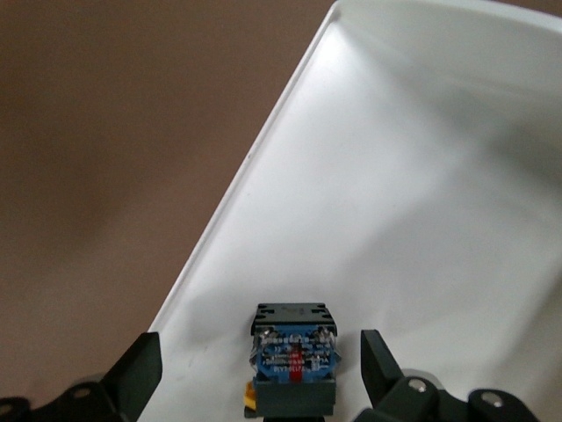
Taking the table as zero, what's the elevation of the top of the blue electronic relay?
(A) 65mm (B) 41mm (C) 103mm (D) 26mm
(B) 41mm
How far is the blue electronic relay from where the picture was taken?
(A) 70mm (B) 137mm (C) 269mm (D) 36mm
(B) 137mm
